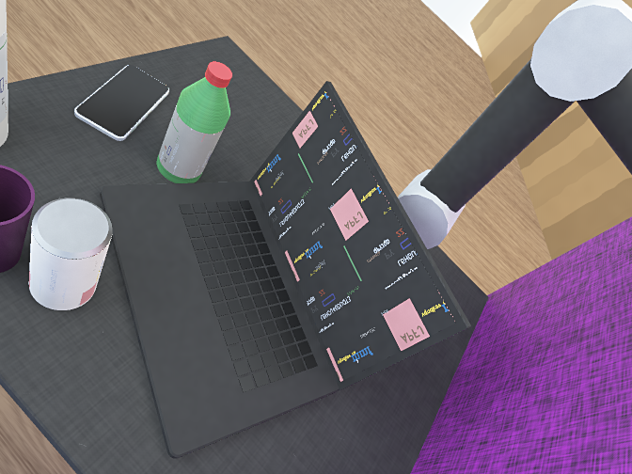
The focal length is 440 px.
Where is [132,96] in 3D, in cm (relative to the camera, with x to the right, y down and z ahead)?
(-28.4, -21.7, 65.6)

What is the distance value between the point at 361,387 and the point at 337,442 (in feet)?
0.282

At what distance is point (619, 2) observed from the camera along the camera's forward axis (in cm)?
40.4

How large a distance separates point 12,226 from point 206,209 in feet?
0.860

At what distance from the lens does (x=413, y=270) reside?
1.558ft

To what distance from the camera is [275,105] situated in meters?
0.842

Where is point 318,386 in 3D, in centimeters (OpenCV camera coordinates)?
(0.2, 18.8, 55.1)

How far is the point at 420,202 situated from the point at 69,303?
0.413 meters

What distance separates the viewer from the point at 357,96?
270.4 centimetres

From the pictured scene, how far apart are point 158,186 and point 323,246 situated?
0.789 ft

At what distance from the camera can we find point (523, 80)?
0.443 metres

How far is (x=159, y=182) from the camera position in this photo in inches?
23.87

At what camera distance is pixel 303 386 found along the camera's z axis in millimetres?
540

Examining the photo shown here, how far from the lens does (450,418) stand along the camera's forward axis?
0.600 m

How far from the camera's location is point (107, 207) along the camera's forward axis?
53.2 centimetres

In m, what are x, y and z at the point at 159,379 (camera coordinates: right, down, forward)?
(-0.168, 0.152, 0.456)

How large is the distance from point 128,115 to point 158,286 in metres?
0.284
